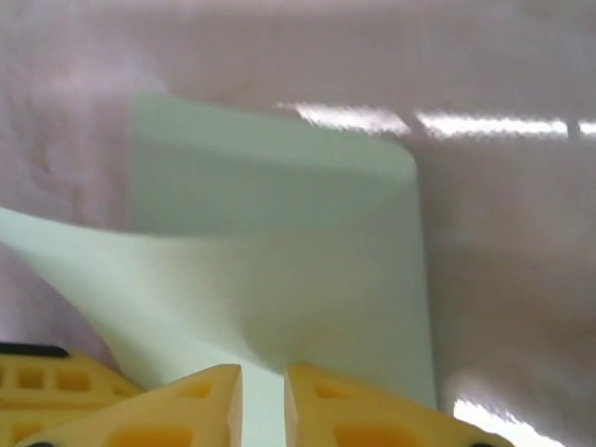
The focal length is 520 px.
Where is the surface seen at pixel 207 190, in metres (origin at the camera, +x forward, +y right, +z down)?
(0.126, -0.022, -0.008)

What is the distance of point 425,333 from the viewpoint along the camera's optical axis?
0.341ft

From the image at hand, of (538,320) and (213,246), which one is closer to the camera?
(538,320)

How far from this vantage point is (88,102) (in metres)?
0.143

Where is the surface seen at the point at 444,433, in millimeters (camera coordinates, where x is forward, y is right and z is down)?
(68, 18, 26)

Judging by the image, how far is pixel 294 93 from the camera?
0.107 m

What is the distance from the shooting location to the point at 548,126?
84mm

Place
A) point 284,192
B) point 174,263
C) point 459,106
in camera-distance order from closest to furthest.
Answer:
point 459,106, point 284,192, point 174,263

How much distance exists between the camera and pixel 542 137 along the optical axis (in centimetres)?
8.5

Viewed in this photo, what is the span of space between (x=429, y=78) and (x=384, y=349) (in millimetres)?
54

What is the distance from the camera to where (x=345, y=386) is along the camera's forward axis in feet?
0.269

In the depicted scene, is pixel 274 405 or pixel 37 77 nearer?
pixel 274 405

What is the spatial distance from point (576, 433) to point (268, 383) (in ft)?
0.215

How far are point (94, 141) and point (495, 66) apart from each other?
0.355ft

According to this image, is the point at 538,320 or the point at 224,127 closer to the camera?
the point at 538,320

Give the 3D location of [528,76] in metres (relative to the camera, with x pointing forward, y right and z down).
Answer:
(0.084, 0.037, -0.024)

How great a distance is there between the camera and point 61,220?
0.162m

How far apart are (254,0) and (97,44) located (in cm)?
5.3

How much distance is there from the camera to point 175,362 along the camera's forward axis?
0.481ft

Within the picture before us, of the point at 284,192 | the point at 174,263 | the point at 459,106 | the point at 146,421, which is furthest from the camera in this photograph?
the point at 174,263

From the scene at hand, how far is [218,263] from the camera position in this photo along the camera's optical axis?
0.128 meters

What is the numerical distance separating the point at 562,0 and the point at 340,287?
0.065 meters

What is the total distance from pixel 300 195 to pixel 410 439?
0.055 meters
